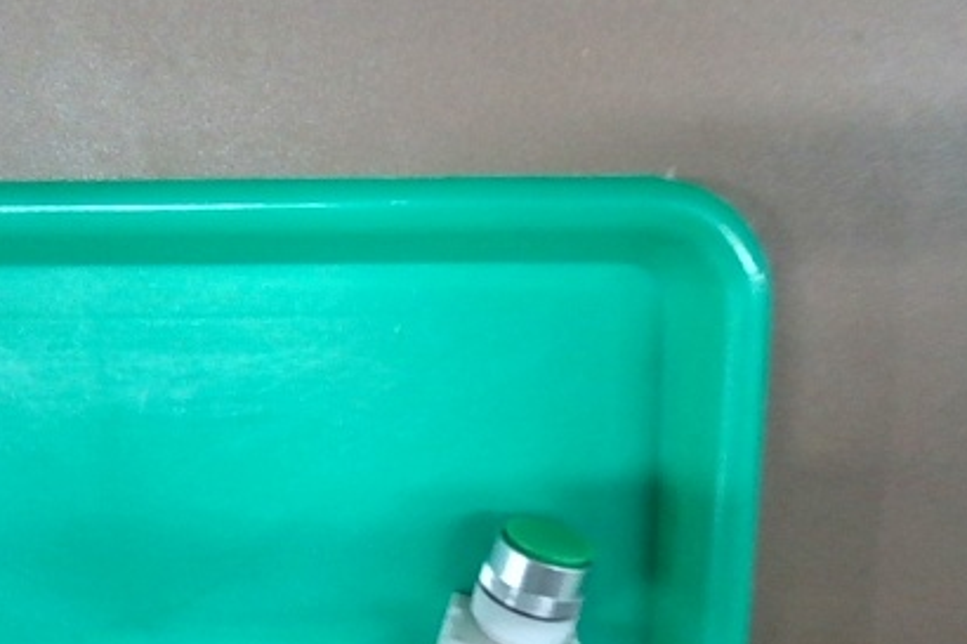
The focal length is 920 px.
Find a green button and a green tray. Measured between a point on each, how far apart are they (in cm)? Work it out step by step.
Green button: pixel (538, 539), depth ≈ 23.8 cm
Green tray: pixel (140, 456), depth ≈ 24.6 cm
Gap across the image ≈ 11.0 cm
Depth gap = 24.6 - 23.8 = 0.8 cm
Total distance = √(gap across the image² + depth gap²) = √(11.0² + 0.8²) = 11.0 cm
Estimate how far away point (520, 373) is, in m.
0.243
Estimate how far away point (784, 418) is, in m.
0.249
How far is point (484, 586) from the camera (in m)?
0.237
